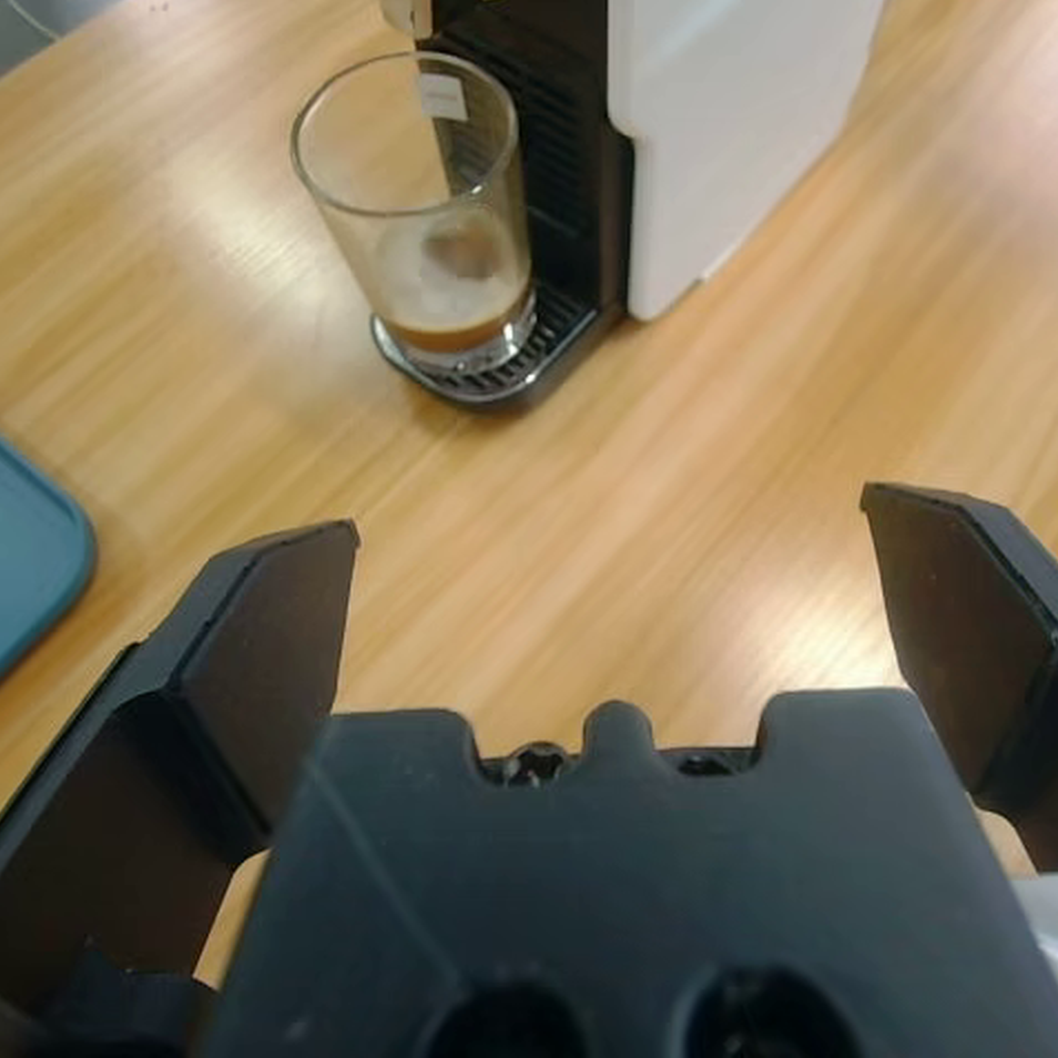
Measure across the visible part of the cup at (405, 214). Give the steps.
Physical span ≈ 6.2 cm
Opposite edges: (326, 222), (522, 204)
Span in pixels = sqrt((522 - 326)^2 + (222 - 204)^2) = 197 px
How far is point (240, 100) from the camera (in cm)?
35.6
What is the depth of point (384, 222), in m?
0.197
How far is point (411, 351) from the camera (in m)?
0.263
